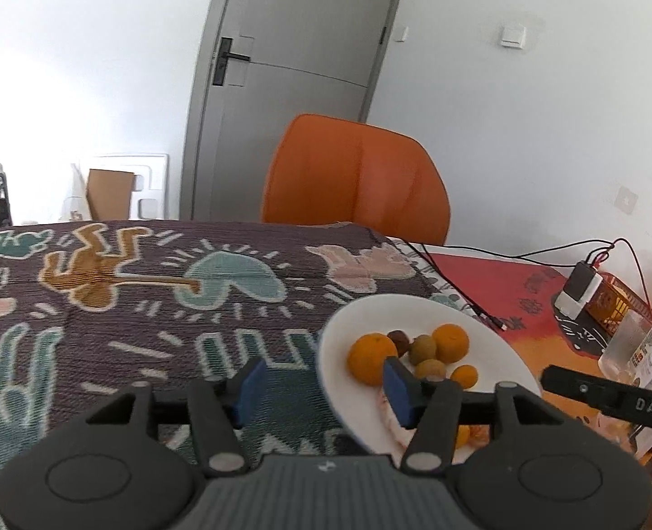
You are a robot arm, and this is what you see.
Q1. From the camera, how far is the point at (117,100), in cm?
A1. 117.5 centimetres

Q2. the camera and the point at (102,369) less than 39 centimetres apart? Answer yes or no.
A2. Yes

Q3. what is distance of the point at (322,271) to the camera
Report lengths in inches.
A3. 15.4 inches

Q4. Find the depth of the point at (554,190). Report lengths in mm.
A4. 750 millimetres

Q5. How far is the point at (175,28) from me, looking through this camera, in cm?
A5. 110.3 centimetres

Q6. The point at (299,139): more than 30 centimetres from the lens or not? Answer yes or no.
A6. Yes

